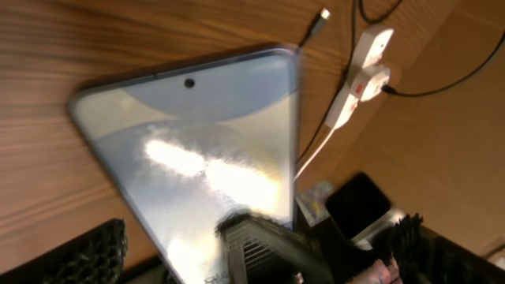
> From the jaws, how far left or right is the charger near (323, 16)? A rough figure will do.
Right: 8 centimetres
> What's the spacing between the jaw tips and the socket near (364, 72)? A rough figure will do.
39 centimetres
> Up or down, in the image from the gripper's camera, to point the fingers at the charger near (323, 16)?
Up
> Find the depth of the charger near (323, 16). A rough figure will do.
29 centimetres
